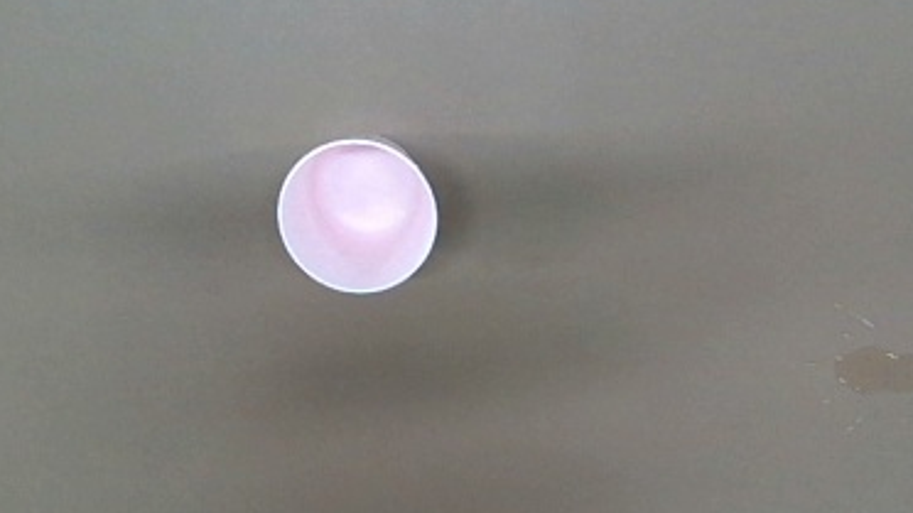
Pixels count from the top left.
the pink cup @ column 357, row 202 how wide
A rough figure will do.
8 cm

what's the real distance the small spill stain @ column 874, row 369 to the pink cup @ column 357, row 202
A rough figure will do.
34 cm

Along the viewing direction, how far away is the small spill stain @ column 874, row 369? A rough figure will do.
60 cm

